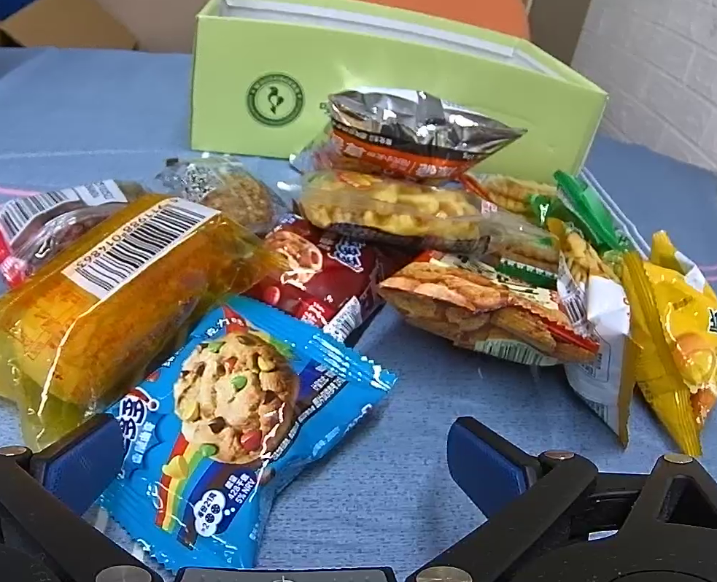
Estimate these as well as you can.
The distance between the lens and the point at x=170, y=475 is 0.140 metres.
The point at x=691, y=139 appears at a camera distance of 0.747 metres.
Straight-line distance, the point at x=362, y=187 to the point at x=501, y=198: 0.125 metres.
